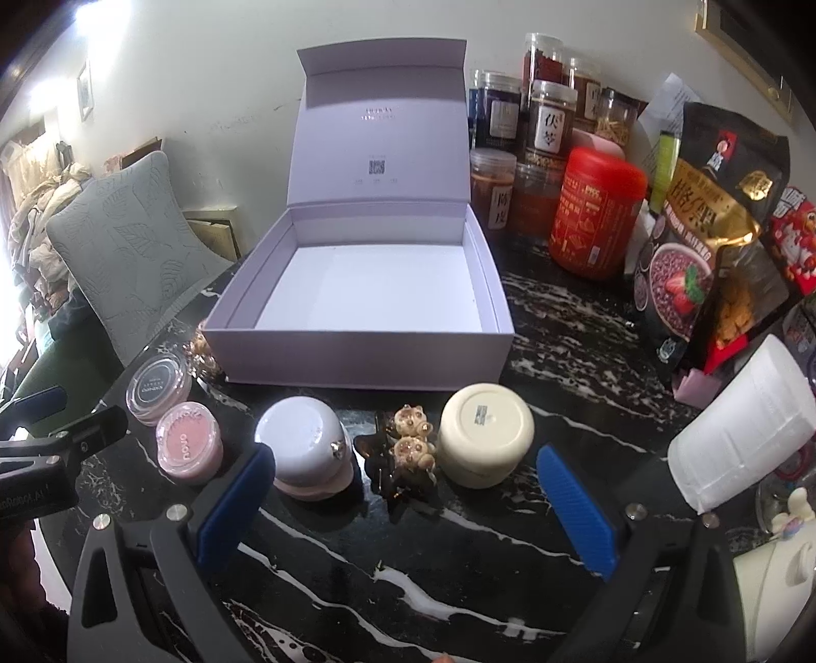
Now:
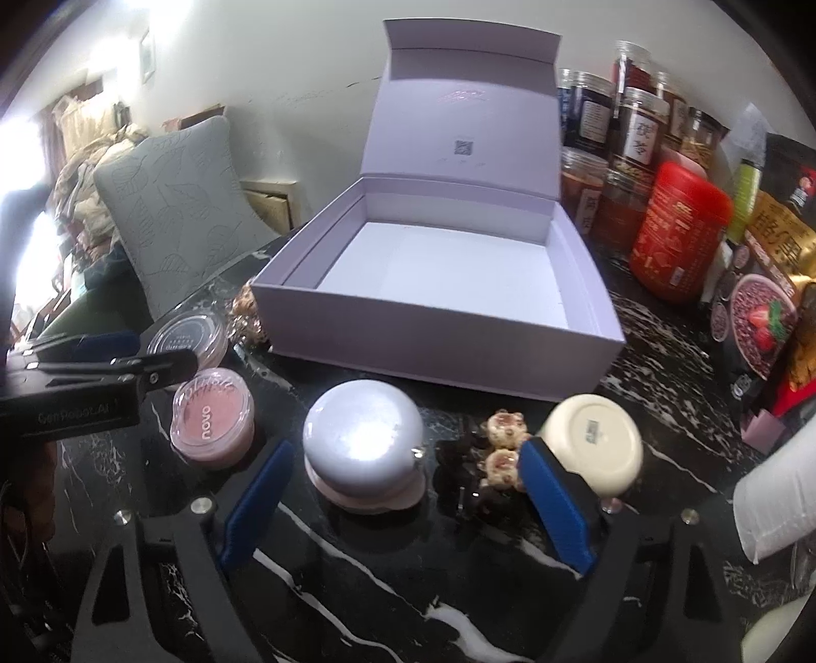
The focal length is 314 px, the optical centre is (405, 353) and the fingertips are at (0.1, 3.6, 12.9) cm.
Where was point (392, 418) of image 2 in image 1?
[315, 423]
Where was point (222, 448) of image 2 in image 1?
[199, 465]
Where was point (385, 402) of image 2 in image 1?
[311, 412]
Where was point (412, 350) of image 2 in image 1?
[336, 366]
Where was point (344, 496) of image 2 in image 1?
[292, 487]
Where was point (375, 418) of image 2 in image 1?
[303, 425]
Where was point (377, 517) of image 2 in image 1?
[324, 502]
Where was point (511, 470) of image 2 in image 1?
[412, 452]
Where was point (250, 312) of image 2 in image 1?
[205, 351]
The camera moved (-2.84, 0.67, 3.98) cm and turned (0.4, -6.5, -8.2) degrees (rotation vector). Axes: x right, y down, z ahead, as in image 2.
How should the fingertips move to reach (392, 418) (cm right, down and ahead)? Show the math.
Same point in image 1: (315, 423)
Lens distortion: too large to triangulate
Estimated depth ≈ 11.8 cm
Right of the camera = (x - centre x) × depth / focal length = (392 - 405) × 11.8 / 314 = -0.5 cm
Down from the camera = (y - centre y) × depth / focal length = (418 - 353) × 11.8 / 314 = 2.4 cm
From the fingertips = (right, down, depth) - fingertips = (-0.5, 2.4, 11.8) - (0.1, 3.6, 12.9) = (-0.6, -1.2, -1.1) cm
Would closing now pinch that exact spot? maybe
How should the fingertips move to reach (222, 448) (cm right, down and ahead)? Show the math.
Same point in image 1: (199, 465)
Lens distortion: too large to triangulate
Estimated depth ≈ 12.9 cm
Right of the camera ≈ -8.9 cm
Down from the camera ≈ 4.6 cm
From the fingertips = (right, down, depth) - fingertips = (-8.9, 4.6, 12.9) - (0.1, 3.6, 12.9) = (-9.0, 1.0, 0.0) cm
Would closing now pinch that exact spot? no
